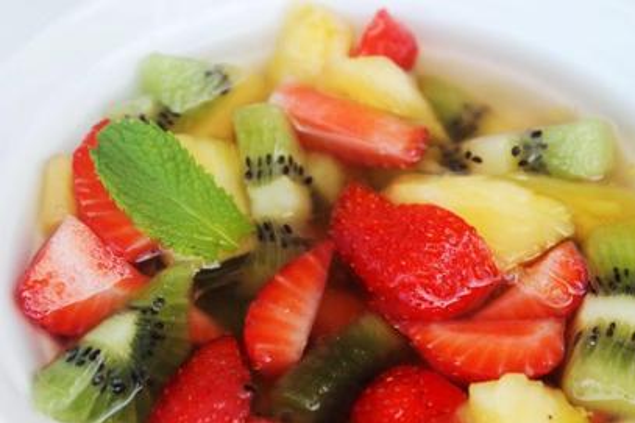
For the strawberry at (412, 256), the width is 2.2 cm.
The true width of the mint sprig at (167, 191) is 1.6 cm.
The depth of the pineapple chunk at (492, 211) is 32.1 cm.
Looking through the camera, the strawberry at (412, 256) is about 30.7 cm away.
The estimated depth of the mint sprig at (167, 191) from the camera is 31.6 cm.
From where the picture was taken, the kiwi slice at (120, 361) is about 30.4 cm away.
